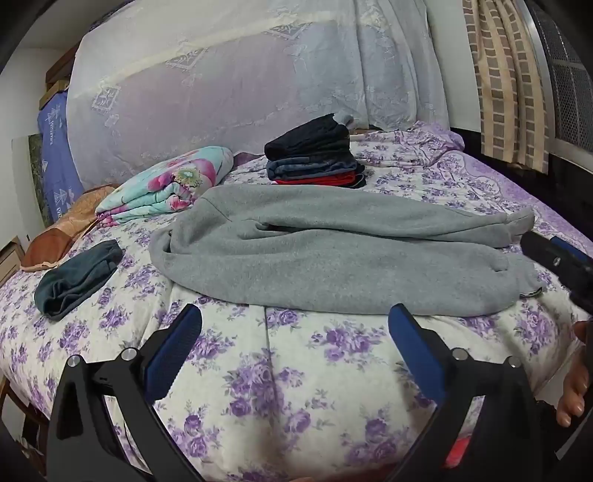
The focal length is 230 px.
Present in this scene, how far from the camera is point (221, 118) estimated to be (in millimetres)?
822

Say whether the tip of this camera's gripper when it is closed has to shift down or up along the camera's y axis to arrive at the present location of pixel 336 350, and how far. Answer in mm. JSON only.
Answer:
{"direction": "down", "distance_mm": 60}

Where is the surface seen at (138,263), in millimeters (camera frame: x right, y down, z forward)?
(-286, 36, 345)

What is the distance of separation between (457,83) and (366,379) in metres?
1.230

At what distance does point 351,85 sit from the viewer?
727 millimetres

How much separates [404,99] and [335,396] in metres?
1.059

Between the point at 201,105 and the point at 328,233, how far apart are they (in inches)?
33.23

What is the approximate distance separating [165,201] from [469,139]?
45.82 inches

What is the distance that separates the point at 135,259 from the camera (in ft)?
1.170

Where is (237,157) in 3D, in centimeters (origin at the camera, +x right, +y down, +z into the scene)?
(-25.0, -37.4, 92.2)

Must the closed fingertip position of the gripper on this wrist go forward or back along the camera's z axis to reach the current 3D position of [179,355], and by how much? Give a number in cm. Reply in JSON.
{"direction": "back", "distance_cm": 4.9}

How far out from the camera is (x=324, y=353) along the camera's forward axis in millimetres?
185

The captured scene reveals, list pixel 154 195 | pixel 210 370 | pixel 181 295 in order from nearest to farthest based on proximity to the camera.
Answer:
pixel 210 370 < pixel 181 295 < pixel 154 195

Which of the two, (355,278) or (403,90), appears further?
(403,90)

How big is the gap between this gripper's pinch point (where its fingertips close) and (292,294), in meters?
0.114

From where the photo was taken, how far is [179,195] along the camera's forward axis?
0.559 metres

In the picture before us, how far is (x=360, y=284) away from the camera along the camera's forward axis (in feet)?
0.767

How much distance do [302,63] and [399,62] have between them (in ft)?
1.427

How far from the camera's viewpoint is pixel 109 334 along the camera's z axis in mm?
199

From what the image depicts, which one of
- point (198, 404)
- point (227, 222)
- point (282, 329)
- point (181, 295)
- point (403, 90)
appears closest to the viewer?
point (198, 404)

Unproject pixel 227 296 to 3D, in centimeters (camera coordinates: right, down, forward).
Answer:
(-8.2, 6.4, 26.5)

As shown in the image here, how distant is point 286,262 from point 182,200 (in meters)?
0.438

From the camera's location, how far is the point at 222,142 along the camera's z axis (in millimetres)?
879

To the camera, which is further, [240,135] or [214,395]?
[240,135]

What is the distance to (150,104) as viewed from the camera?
0.720m

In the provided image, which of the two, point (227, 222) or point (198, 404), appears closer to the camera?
point (198, 404)

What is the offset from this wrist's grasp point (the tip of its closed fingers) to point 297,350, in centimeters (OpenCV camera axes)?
(0.3, 6.3, 6.3)
